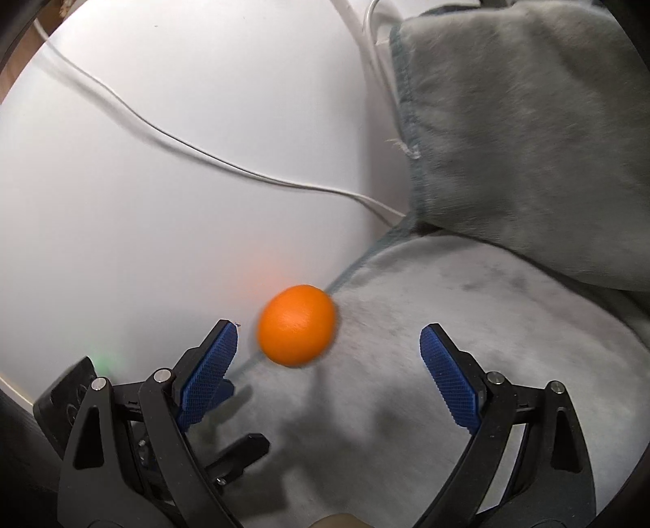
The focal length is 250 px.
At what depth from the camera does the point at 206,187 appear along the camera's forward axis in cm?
16.8

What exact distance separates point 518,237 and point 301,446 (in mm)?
235

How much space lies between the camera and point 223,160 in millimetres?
166

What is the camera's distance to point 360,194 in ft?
0.774

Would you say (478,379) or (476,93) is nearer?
(478,379)

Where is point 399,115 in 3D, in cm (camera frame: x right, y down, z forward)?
(5.4, -10.5, 16.0)

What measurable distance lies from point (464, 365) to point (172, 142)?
0.211m

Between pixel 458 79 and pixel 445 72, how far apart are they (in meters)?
0.011

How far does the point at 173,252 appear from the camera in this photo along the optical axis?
17.2 centimetres

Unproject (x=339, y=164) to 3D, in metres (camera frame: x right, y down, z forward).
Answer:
(0.012, -0.083, 0.214)

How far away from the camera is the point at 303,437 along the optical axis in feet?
0.516

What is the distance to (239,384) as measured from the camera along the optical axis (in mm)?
222

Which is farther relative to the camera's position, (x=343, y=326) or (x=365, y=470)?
(x=343, y=326)

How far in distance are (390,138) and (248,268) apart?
18.5 cm

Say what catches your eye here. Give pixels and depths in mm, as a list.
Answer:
- orange [297, 330]: 184 mm

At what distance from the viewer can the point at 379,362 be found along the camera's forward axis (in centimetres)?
17.7

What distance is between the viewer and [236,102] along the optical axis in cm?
15.1
